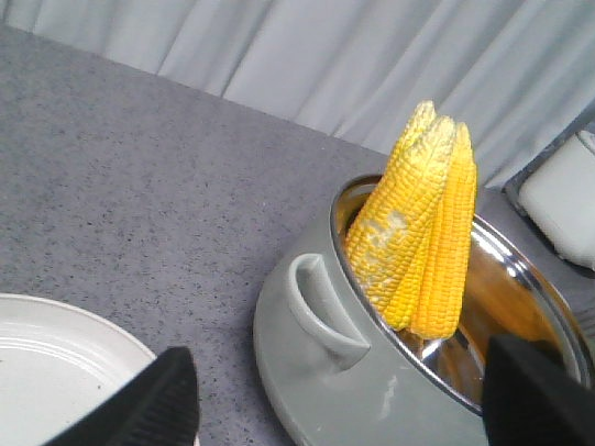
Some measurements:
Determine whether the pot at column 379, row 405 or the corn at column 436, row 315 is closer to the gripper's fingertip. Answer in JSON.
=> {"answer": "pot"}
